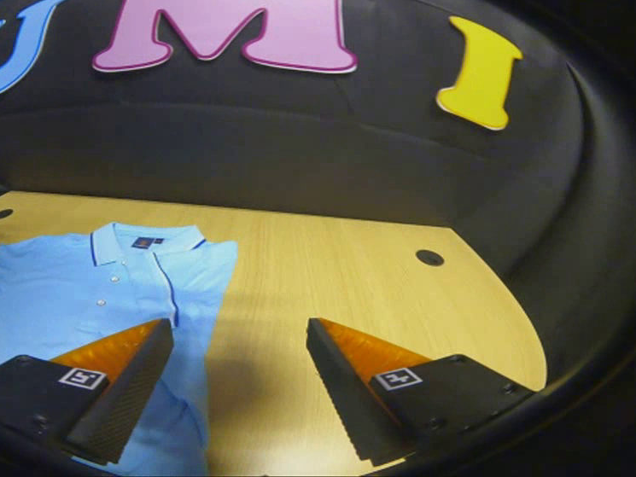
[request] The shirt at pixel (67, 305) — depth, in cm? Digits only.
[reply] 20.8
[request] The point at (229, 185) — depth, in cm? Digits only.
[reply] 46.5
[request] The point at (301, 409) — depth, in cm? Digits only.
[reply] 20.3
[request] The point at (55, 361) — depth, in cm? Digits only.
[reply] 5.9
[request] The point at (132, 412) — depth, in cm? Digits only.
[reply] 6.2
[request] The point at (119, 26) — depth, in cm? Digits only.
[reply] 19.3
